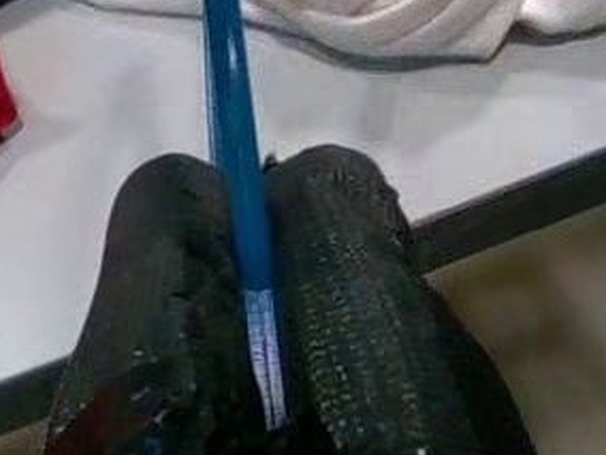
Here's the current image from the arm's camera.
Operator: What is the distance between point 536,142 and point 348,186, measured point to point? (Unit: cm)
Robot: 12.2 centimetres
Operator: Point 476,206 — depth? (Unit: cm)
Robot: 18.8 centimetres
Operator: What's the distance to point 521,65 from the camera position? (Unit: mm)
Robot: 210 millimetres
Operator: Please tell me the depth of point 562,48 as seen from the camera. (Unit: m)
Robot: 0.211 metres
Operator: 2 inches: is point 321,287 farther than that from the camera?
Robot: yes
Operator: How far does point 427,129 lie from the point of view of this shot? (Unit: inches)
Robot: 8.0 inches
